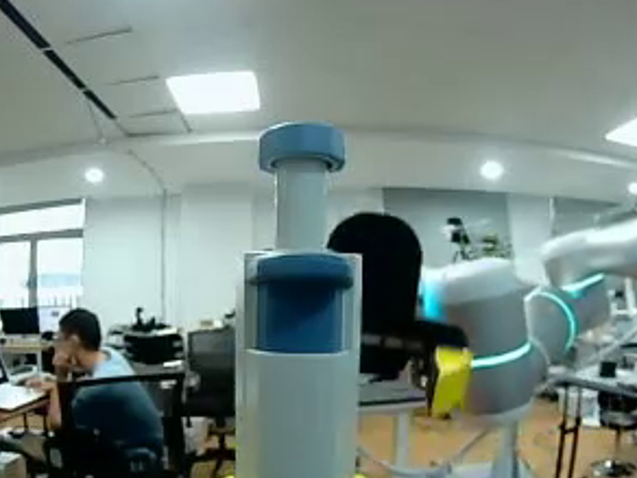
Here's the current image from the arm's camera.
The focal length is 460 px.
[request] camera to the spot at column 116, row 197 distance pls
[A] 11.52 metres
[B] 5.38 metres
[C] 3.67 metres
[D] 7.87 metres
[reply] [B]
[request] Taking depth into account, what's the distance between the spot at column 116, row 197 and the spot at column 173, row 90?
[A] 5.80 metres
[B] 11.59 metres
[C] 2.90 metres
[reply] [C]
[request] depth of the spot at column 173, row 90
[A] 1.55 metres
[B] 2.95 metres
[reply] [B]
